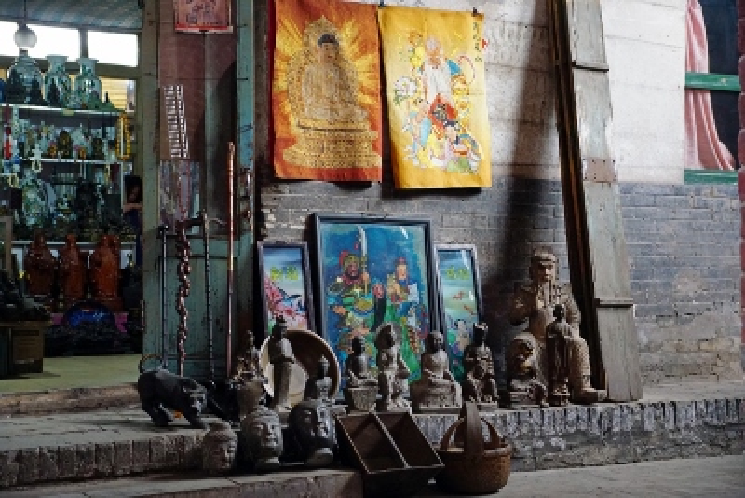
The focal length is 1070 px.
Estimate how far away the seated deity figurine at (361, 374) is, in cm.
500.0
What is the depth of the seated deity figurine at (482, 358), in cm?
520.0
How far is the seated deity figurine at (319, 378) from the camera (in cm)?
487.0
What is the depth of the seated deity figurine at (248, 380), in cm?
485.0
